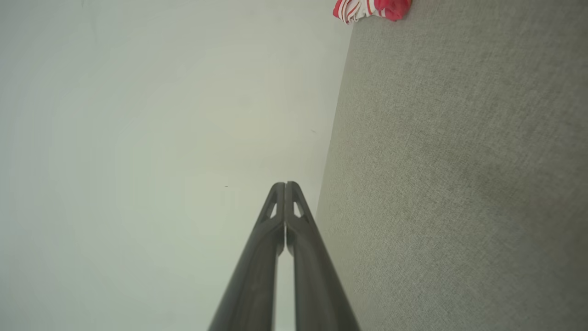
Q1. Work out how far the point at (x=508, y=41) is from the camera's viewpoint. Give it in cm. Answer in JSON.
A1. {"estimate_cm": 12.2}

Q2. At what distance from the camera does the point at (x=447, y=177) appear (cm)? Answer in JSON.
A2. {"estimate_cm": 16.2}

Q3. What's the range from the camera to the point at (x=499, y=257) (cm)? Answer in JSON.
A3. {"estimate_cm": 12.6}

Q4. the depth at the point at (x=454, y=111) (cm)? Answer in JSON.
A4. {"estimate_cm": 15.8}

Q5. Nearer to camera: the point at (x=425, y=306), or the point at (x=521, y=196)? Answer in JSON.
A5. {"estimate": "point at (x=521, y=196)"}

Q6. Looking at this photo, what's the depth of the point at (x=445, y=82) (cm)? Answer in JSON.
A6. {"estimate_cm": 16.6}

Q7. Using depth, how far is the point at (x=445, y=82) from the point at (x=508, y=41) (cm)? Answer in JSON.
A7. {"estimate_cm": 4.6}

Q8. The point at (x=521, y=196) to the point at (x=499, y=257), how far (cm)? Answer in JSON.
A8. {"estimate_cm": 3.8}

